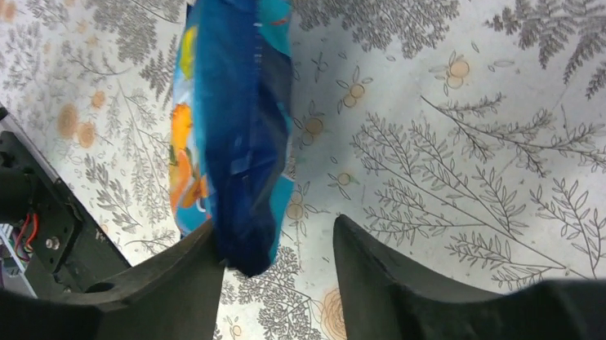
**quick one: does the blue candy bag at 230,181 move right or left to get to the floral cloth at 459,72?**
Right

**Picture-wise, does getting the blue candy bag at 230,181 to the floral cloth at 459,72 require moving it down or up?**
Up

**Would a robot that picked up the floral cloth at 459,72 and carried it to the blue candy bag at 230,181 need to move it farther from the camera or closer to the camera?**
Closer

